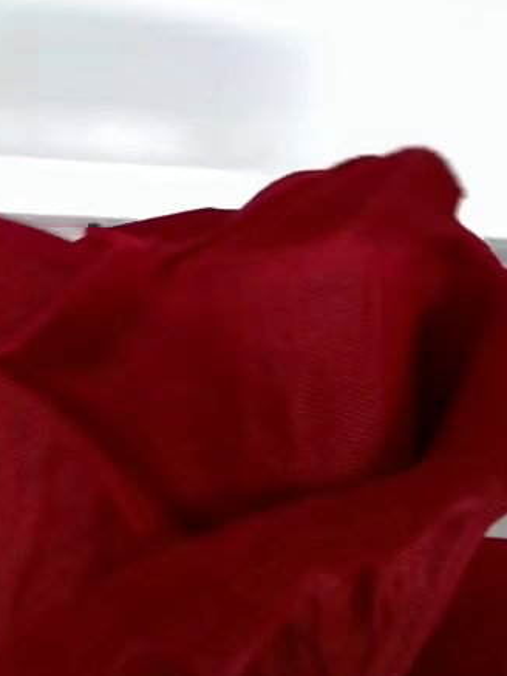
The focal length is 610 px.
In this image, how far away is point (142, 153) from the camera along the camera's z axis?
27.5 cm

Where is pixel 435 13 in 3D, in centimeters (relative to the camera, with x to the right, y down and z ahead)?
(9.5, -17.1, 32.2)

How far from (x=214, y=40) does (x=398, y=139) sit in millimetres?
109

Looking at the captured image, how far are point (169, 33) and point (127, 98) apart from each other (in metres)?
0.036

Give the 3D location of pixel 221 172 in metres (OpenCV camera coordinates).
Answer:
(-0.015, -0.079, 0.289)

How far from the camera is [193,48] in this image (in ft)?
0.912

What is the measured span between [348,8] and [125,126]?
130 millimetres

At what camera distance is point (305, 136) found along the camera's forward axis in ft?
0.996

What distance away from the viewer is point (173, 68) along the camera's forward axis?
0.276 m

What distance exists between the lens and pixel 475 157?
0.341 metres

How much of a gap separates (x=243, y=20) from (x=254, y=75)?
25 millimetres

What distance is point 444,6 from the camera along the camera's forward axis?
0.324 meters

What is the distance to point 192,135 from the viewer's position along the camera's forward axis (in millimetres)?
283

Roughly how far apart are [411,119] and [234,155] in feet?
0.335

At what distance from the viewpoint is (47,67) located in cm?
25.5

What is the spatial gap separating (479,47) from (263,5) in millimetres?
127

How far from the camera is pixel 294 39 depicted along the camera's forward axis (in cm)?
29.6

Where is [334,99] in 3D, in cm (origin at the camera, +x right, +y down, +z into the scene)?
(4.1, -12.0, 30.7)
